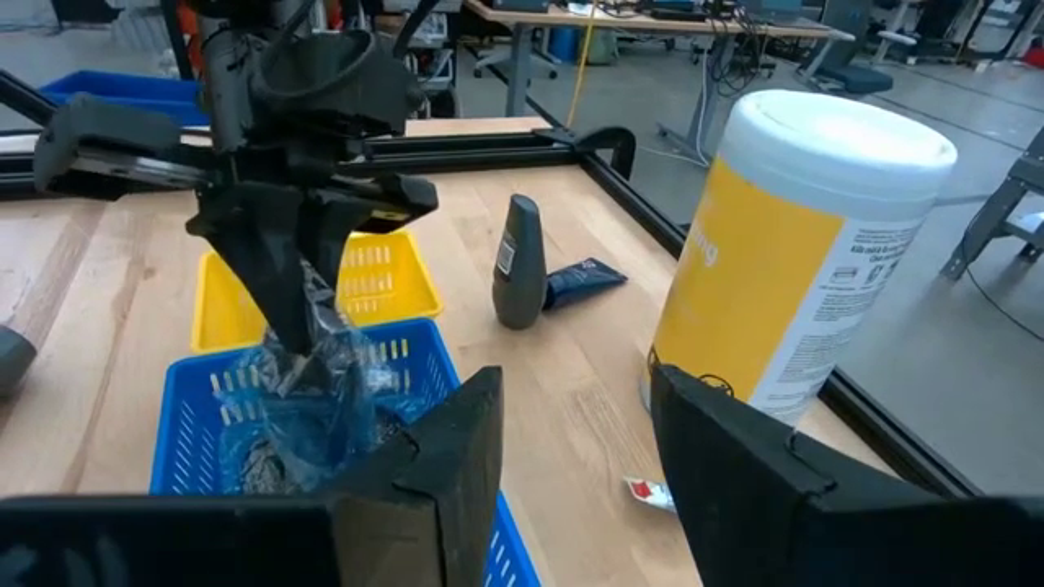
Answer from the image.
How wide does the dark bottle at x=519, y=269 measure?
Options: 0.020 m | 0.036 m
0.036 m
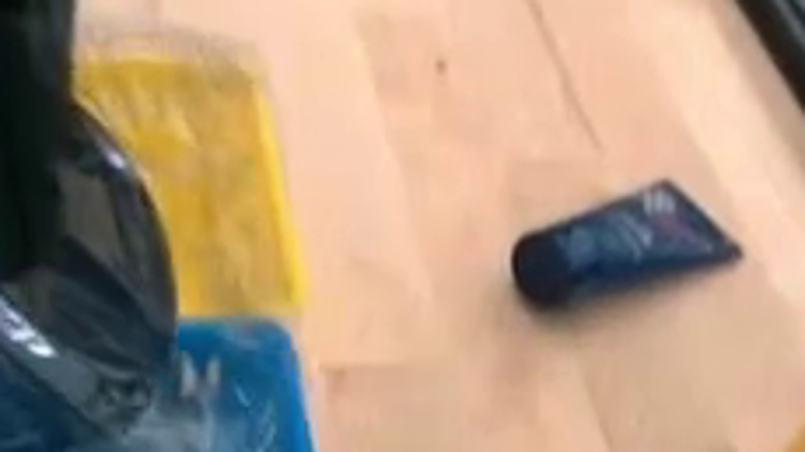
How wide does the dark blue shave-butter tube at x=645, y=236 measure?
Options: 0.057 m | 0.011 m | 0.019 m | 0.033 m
0.033 m
